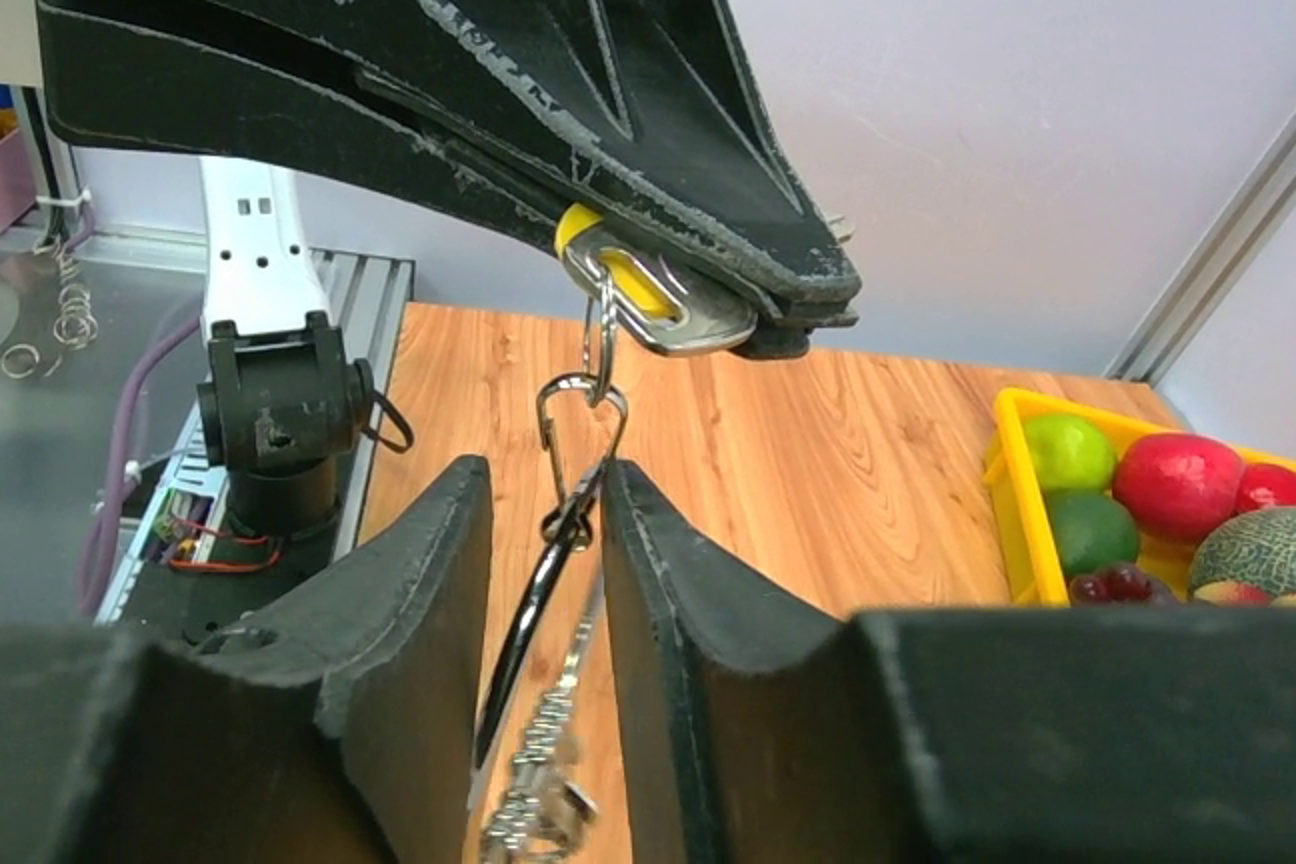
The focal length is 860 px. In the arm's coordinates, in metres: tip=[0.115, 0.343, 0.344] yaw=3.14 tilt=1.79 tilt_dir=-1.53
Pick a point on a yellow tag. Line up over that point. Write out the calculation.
Yellow tag: pixel (621, 281)
Going straight down, the gripper lands at: (521, 482)
Offset right in the image ~ 0.007 m
Offset up in the image ~ -0.007 m (measured in the arm's xy plane; from this camera angle, the point appears above the landing spot)
Image right, in the arm's axes = (cos(yaw), sin(yaw)) = (cos(3.14), sin(3.14)) = (-1.000, 0.002)
Image up, in the arm's axes = (-sin(yaw), cos(yaw)) = (-0.002, -1.000)
Move = offset right * image right + offset up * image up = 0.007 * (-1.000, 0.002) + (-0.007) * (-0.002, -1.000) = (-0.007, 0.007) m
Target = tip + move = (0.115, 0.343) + (-0.007, 0.007) = (0.108, 0.350) m
Length of the move = sqrt((-0.007)**2 + 0.007**2) = 0.010 m
Already lined up (within 0.02 m)? 0.010 < 0.02, so yes
